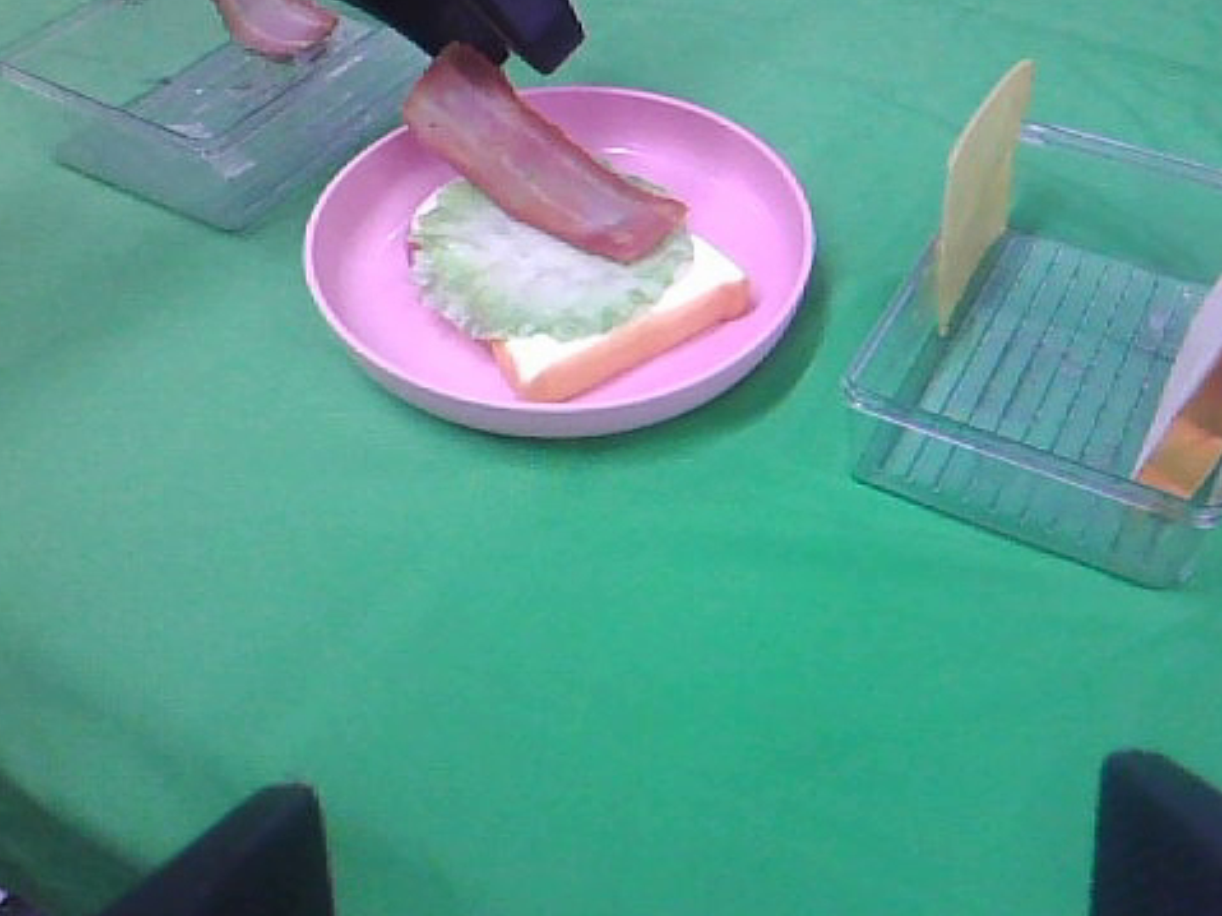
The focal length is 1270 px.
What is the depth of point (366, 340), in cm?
49.7
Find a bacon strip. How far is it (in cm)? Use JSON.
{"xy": [537, 174], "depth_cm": 52.0}
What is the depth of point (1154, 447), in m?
0.445
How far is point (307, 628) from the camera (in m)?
0.426
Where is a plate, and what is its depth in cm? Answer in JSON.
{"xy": [748, 202], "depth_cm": 55.4}
